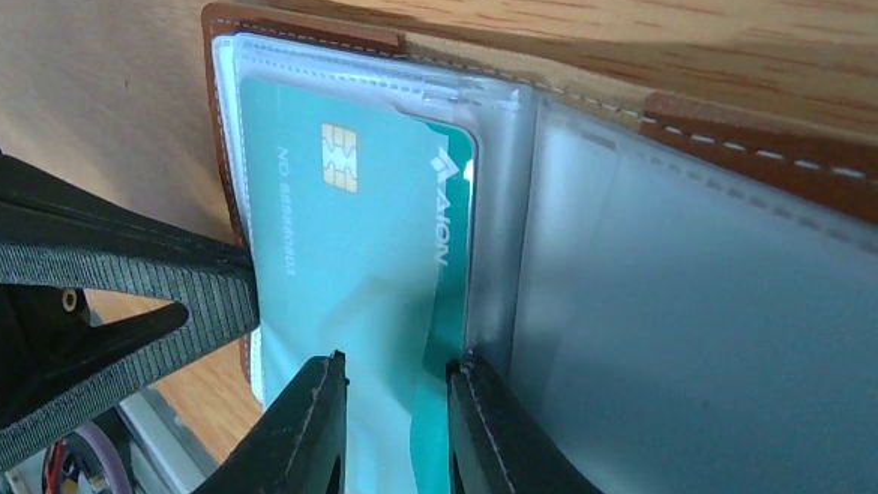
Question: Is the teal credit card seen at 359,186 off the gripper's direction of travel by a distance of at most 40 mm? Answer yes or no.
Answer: yes

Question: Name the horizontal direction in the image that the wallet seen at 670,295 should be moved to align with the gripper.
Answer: left

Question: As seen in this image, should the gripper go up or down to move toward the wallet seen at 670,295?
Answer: up

